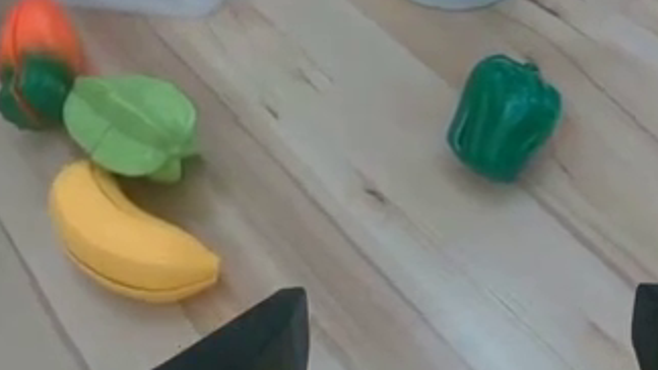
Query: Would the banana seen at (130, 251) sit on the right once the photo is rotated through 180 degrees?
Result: yes
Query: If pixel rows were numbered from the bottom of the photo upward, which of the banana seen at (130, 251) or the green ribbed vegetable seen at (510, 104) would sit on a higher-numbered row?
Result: the green ribbed vegetable
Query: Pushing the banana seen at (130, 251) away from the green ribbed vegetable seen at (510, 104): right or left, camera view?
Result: left
